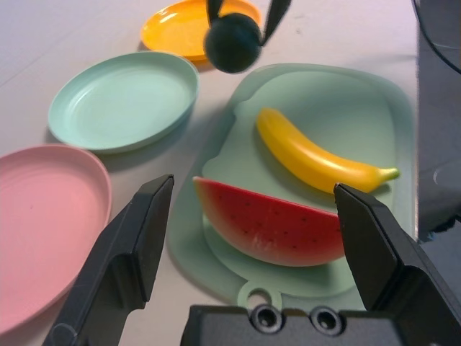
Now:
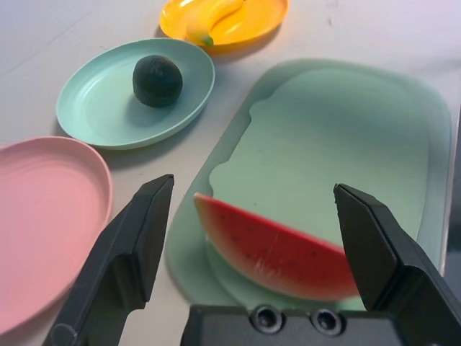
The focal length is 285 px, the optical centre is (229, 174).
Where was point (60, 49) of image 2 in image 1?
[45, 65]
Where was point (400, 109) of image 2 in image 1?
[367, 101]
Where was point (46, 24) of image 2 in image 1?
[28, 43]
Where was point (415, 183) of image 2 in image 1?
[386, 162]
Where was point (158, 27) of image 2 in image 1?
[140, 42]
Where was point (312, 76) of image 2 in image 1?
[288, 78]
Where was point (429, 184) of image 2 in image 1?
[398, 163]
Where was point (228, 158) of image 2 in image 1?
[218, 153]
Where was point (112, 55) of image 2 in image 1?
[99, 67]
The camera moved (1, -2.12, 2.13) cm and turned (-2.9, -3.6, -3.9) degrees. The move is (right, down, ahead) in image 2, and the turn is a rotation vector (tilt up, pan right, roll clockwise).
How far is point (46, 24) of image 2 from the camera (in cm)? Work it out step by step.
Same point in image 1: (28, 43)
Lens distortion: small
Without the rotation = (28, 43) rotated by (2.9, 3.6, 3.9) degrees = (59, 18)
Shift in x = 59 - 46 = 13 px
Pixels from centre = 59 - 229 = -170 px
Depth = (focal length * move right - pixels from centre * move ahead) / shift = (285 * 1 - (-170) * 2.13) / 13 = (285 - (-362.1)) / 13 = 647.1 / 13 = 49.8 cm
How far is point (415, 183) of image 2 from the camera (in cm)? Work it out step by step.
Same point in image 1: (386, 162)
Lens distortion: small
Without the rotation = (386, 162) rotated by (2.9, 3.6, 3.9) degrees = (412, 159)
Shift in y = 159 - 183 = -24 px
Pixels from centre = 159 - 174 = -15 px
Depth = (focal length * move down - pixels from centre * move ahead) / shift = (285 * (-2.12) - (-15) * 2.13) / (-24) = (-604.2 - (-31.95)) / (-24) = -572.25 / (-24) = 23.8 cm
